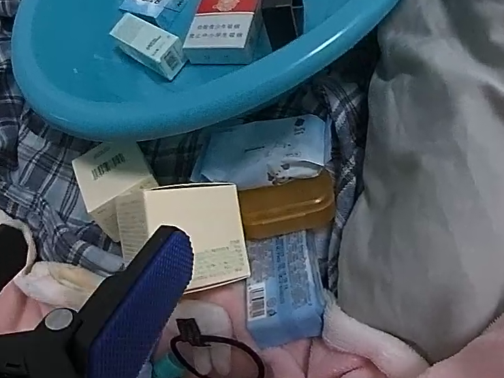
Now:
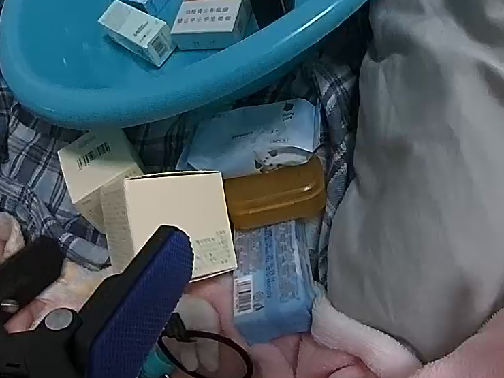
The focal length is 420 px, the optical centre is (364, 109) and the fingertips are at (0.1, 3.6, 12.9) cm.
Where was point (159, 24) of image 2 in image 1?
[171, 39]
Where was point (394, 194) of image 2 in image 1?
[404, 205]
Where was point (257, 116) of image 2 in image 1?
[269, 130]
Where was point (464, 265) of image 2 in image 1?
[470, 271]
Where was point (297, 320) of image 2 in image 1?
[309, 325]
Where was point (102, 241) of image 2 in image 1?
[116, 249]
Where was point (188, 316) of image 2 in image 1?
[203, 322]
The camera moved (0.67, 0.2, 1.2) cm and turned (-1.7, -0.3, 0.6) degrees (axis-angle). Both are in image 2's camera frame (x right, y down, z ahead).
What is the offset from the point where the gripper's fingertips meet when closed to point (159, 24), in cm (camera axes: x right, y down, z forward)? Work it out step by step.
Match in image 1: (171, 39)
Lens distortion: too large to triangulate
Depth by eye ≈ 29.2 cm
Right of the camera ≈ -15.8 cm
Down from the camera ≈ -6.5 cm
Offset = (right, down, depth) - fingertips = (-15.8, -6.5, 29.2) - (0.1, 3.6, 12.9) = (-15.9, -10.1, 16.3) cm
Would closing now pinch that exact spot? no
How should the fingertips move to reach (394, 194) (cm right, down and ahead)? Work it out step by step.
Match in image 1: (404, 205)
Lens distortion: small
Without the rotation = (404, 205) rotated by (1.7, 0.3, -0.6) degrees = (407, 192)
Disparity in x = 407 - 394 = 13 px
Pixels from centre = 407 - 364 = 43 px
Depth = (focal length · move right - pixels from centre · move ahead) / disparity = (420 · 0.67 - 43 · 1.2) / 13 = (281.4 - 51.6) / 13 = 229.8 / 13 = 17.7 cm
Right of the camera = (x - centre x) · depth / focal length = (394 - 364) · 17.7 / 420 = 1.3 cm
Down from the camera = (y - centre y) · depth / focal length = (194 - 109) · 17.7 / 420 = 3.6 cm
Offset = (right, down, depth) - fingertips = (1.3, 3.6, 17.7) - (0.1, 3.6, 12.9) = (1.2, 0.0, 4.8) cm
Would closing now pinch that exact spot? no
